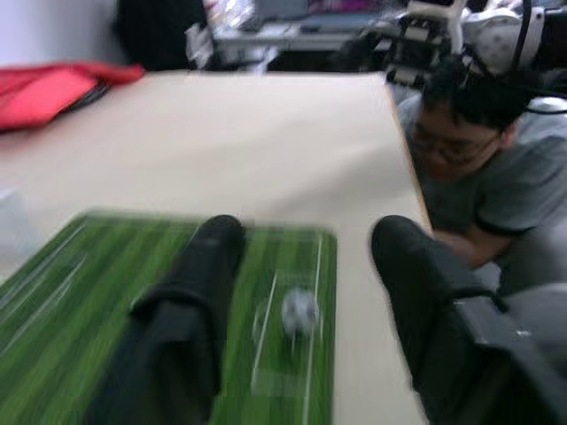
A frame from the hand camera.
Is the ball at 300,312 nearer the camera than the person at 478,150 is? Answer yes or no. yes
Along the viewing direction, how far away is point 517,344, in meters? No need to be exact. The camera is 0.06 meters from point 517,344.
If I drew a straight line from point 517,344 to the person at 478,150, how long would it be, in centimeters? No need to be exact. I'd say 53 centimeters.
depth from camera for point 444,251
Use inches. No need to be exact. Estimated at 3 inches.
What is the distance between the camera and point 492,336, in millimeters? It's about 64 millimeters away.
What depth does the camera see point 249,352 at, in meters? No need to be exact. Somewhere near 0.21 meters.
